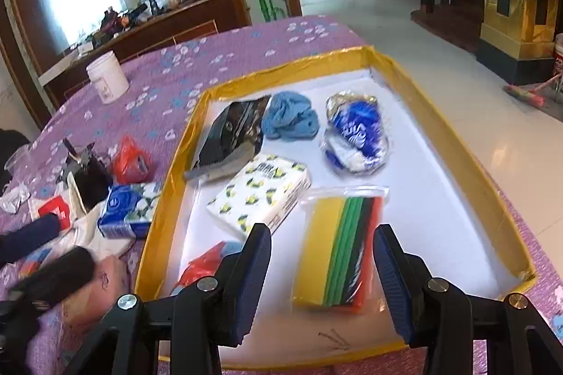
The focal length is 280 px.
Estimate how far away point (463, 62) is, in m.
1.95
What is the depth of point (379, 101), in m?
0.31
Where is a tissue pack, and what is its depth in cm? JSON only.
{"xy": [261, 194], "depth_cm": 20.4}
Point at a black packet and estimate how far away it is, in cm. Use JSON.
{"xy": [233, 134], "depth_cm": 25.5}
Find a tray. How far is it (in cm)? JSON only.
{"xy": [453, 141], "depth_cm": 19.3}
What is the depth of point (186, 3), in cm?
103.9
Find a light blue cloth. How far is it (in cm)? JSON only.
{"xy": [290, 115], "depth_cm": 27.1}
